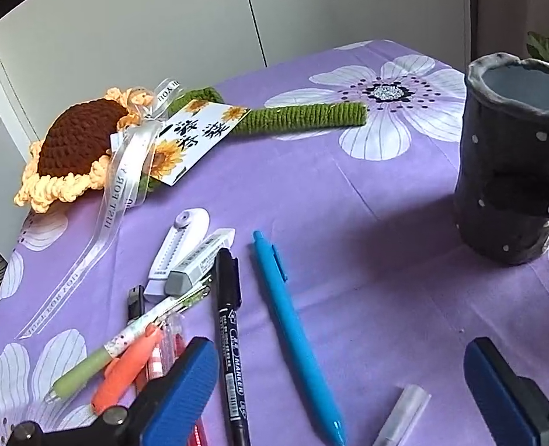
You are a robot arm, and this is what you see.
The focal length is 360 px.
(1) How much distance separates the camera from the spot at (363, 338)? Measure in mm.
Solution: 168 millimetres.
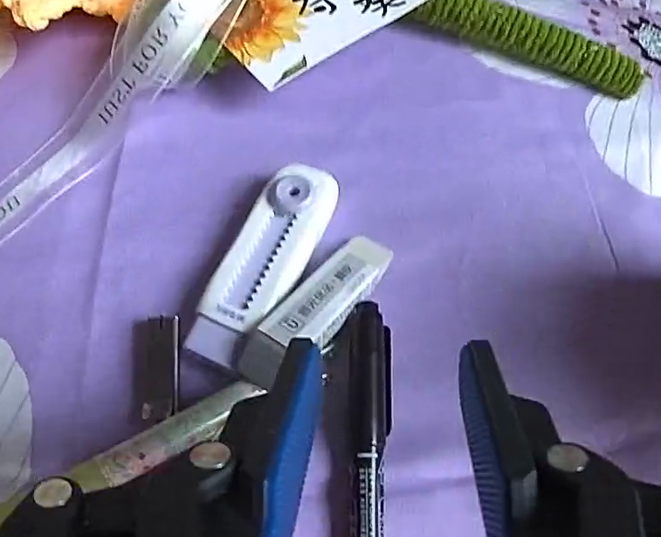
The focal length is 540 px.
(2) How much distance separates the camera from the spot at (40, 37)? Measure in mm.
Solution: 244 millimetres.
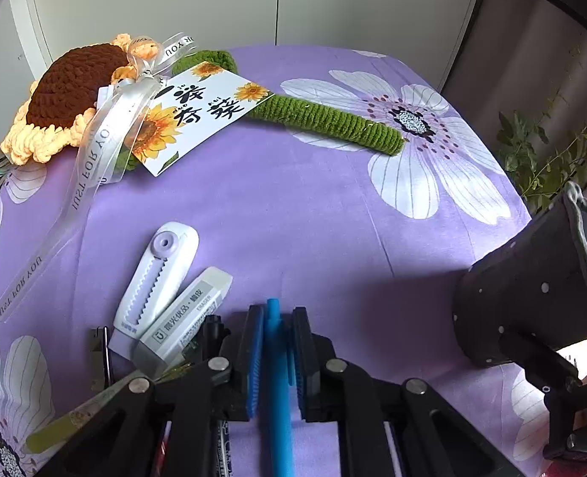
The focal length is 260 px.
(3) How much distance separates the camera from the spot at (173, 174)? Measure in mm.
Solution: 167 millimetres.
